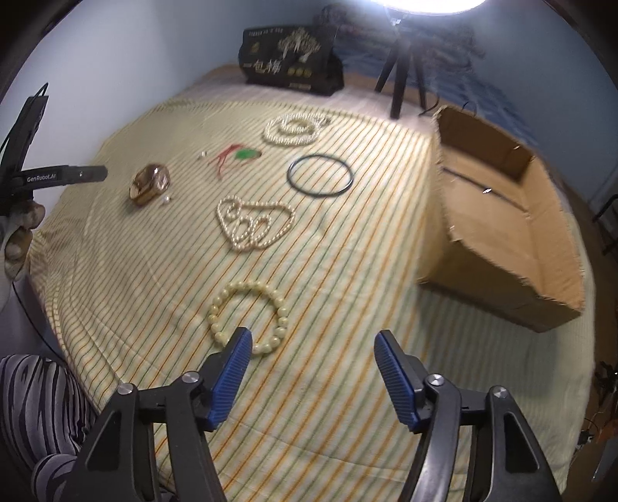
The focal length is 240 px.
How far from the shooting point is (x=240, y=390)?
0.479 ft

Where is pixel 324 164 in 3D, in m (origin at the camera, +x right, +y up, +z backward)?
(0.015, 0.117, -0.248)

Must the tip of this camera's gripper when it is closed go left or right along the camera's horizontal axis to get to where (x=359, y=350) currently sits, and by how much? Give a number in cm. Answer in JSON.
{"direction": "right", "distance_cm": 3.2}

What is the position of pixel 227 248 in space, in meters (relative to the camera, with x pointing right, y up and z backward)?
(-0.073, 0.018, -0.199)

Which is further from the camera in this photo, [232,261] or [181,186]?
[181,186]

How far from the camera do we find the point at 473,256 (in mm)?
118

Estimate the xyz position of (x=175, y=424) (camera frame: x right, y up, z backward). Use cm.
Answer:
(-3.8, -4.4, -4.8)

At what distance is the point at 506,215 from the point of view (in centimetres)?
21.1

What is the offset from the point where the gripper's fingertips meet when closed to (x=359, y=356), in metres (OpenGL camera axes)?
(0.032, -0.024, -0.026)

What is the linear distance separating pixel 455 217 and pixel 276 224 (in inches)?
7.00

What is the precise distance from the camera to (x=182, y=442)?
1.67 inches

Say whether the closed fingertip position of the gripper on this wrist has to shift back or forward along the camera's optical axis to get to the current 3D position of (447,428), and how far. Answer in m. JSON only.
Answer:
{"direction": "back", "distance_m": 0.082}

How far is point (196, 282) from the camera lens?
185mm

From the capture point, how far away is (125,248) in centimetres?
20.5

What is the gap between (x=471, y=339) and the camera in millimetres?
156

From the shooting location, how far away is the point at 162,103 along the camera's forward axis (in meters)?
0.368

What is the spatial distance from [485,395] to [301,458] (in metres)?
0.125

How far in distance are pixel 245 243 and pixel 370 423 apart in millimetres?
174

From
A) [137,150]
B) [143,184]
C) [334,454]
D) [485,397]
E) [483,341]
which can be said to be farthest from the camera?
[137,150]

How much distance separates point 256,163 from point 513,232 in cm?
31.3

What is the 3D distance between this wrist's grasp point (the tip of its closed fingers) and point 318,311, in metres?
0.044

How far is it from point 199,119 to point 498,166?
0.495m

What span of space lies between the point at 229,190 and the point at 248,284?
0.375ft

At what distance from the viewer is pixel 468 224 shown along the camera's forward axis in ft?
0.660

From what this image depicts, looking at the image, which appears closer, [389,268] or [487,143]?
[389,268]

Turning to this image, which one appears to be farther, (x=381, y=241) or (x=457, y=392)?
(x=381, y=241)

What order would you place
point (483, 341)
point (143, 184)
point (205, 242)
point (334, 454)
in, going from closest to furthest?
point (334, 454), point (483, 341), point (205, 242), point (143, 184)
